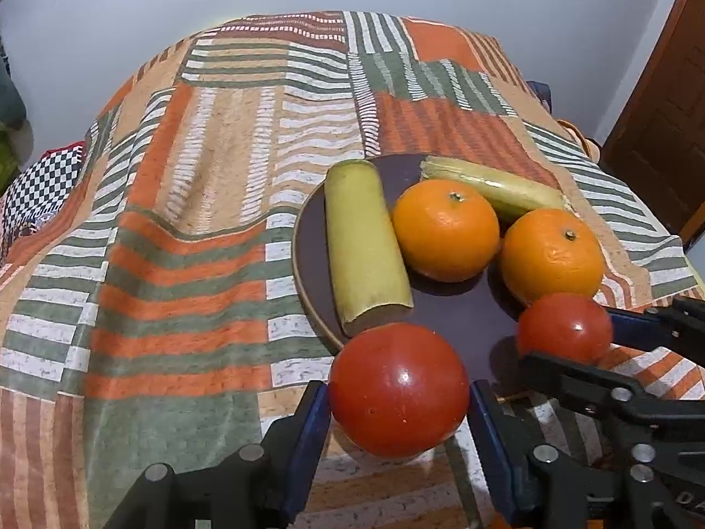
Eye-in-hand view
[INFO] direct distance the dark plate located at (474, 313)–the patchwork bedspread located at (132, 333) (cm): 20.1
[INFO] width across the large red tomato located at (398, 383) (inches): 1.8
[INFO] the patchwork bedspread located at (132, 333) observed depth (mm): 146
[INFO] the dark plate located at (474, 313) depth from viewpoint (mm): 195
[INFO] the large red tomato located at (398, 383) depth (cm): 9.9
